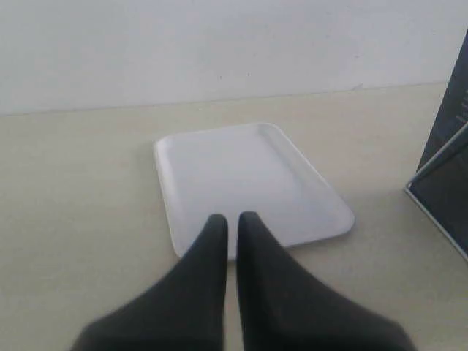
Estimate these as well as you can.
How much reach is still needed along the approach axis to get level with the tray @ (241, 161)? Round it. Don't use digits.
Answer: Thirty-seven centimetres.
How far does the hand need to go straight ahead to be even with the dark blue cover @ (436, 137)? Round it. Don't use digits.
Answer: Twenty-eight centimetres.
Exercise: find the lateral displacement from the fingertips to the tray @ (241, 161). Round it. Don't use digits.
Answer: Right by one centimetre.
The dark blue cover @ (436, 137) is to the right of the end effector, true? Yes or no?
Answer: Yes.
